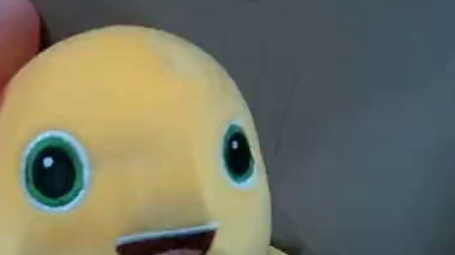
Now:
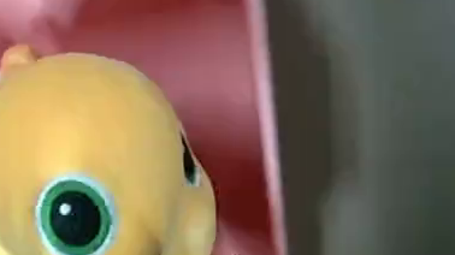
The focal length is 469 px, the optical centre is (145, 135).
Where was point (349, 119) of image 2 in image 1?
out of view
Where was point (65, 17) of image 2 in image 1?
out of view
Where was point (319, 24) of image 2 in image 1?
hidden
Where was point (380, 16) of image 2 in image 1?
hidden
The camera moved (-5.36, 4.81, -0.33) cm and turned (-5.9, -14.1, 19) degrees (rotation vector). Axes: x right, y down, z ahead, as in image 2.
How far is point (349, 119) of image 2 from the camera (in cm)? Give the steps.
In image 1: out of view, so can't triangulate
Depth by eye ≈ 27.3 cm
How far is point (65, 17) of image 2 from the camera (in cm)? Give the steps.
In image 1: out of view, so can't triangulate
Depth by eye ≈ 26.8 cm
